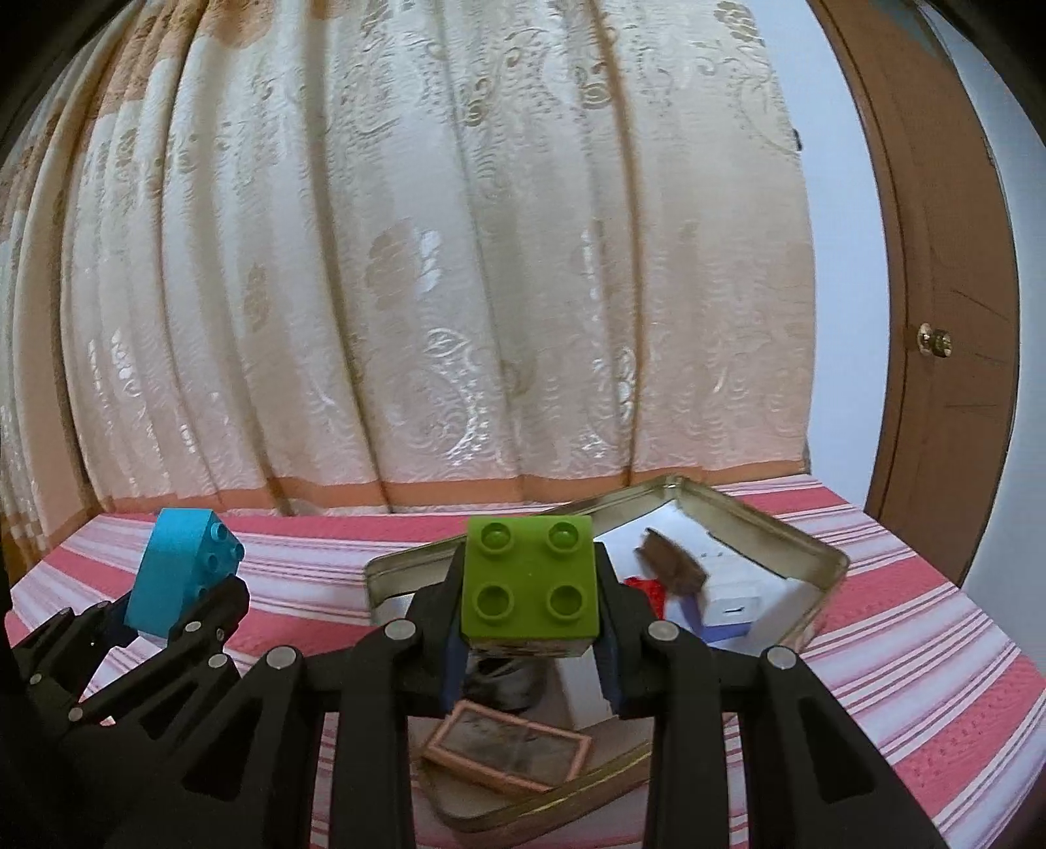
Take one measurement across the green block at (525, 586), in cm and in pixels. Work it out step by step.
True size: about 3.1 cm
Edge pixels: (463, 586), (597, 586)
Size in the image = 597 - 463 = 134 px
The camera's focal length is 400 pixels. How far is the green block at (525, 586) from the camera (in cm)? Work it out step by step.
Distance = focal length * true size / size in the image = 400 * 3.1 / 134 = 9.3 cm
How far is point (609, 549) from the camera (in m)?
0.33
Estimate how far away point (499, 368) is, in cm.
38.3
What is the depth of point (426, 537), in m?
0.38
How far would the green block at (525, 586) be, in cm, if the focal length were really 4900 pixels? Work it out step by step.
Distance = focal length * true size / size in the image = 4900 * 3.1 / 134 = 113.4 cm
